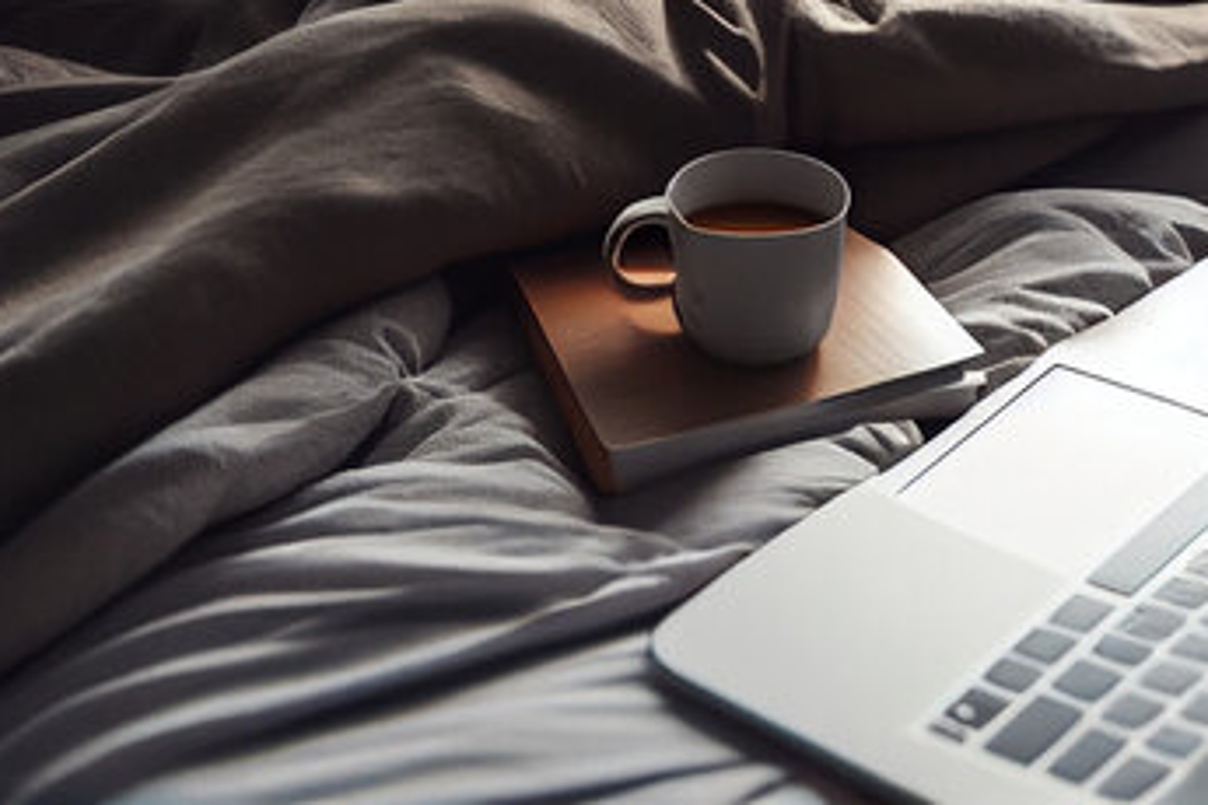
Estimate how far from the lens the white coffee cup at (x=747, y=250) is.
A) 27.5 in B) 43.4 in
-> B
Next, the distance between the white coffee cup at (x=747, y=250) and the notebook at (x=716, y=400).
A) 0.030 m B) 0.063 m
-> B
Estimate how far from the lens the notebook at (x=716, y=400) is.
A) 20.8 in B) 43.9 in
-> B
